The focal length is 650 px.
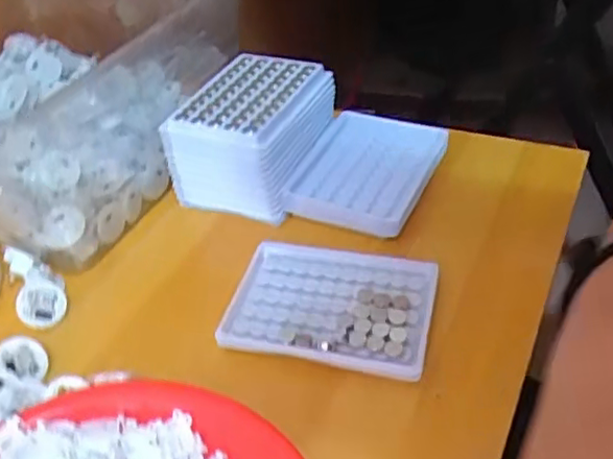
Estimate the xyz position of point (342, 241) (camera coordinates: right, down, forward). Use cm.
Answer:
(2.7, 0.9, 50.1)

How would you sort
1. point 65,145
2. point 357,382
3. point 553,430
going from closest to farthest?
1. point 553,430
2. point 357,382
3. point 65,145

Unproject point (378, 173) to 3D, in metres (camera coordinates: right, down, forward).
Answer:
(0.058, -0.045, 0.524)

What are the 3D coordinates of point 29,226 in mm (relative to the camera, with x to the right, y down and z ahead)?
(-196, -2, 449)

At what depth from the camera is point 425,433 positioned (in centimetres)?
36.3

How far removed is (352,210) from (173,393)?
193mm

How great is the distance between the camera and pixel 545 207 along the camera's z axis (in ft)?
1.709

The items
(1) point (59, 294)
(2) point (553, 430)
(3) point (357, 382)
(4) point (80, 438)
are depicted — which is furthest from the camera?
(1) point (59, 294)

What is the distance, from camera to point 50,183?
493 mm

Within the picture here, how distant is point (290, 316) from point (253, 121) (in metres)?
0.148

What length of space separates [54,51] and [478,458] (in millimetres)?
486

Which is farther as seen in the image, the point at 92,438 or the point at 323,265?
the point at 323,265

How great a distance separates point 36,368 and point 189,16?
0.298 m

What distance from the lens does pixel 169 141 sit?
0.489 meters

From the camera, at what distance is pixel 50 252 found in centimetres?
46.7

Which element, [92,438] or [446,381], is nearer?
[92,438]

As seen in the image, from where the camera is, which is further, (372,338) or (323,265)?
(323,265)

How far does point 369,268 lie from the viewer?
0.446 metres

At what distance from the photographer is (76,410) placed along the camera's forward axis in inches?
14.23

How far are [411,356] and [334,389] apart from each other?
5.0 cm

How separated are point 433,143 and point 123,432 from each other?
1.088 ft

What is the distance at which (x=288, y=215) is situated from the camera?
50.2cm

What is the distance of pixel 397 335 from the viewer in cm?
39.8
